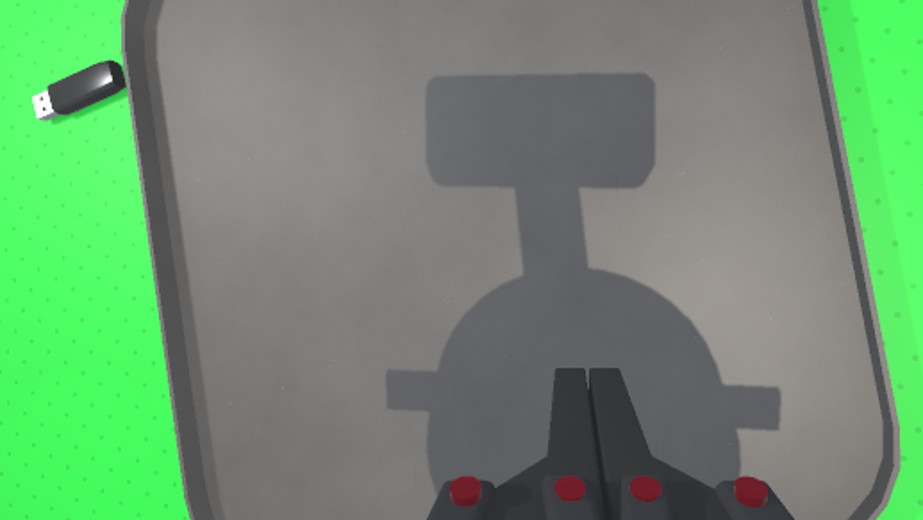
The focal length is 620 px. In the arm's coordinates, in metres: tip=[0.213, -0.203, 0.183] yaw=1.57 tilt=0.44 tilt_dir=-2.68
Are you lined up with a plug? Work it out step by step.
Plug: pixel (79, 90)
Spot straight below the gripper: (624, 327)
Offset right in the picture ≈ -0.256 m
Offset up in the picture ≈ 0.110 m
Picture right, in the arm's axes = (cos(yaw), sin(yaw)) = (cos(1.57), sin(1.57)) = (0.001, 1.000)
Picture up, in the arm's axes = (-sin(yaw), cos(yaw)) = (-1.000, 0.001)
Move = offset right · picture right + offset up · picture up = -0.256 · (0.001, 1.000) + 0.110 · (-1.000, 0.001) = (-0.110, -0.256) m
New position = tip + move = (0.213, -0.203) + (-0.110, -0.256) = (0.103, -0.459) m
Distance to move = √((-0.110)² + (-0.256)²) = 0.279 m
Lined up (within 0.02 m)? 0.279 ≥ 0.02, so no
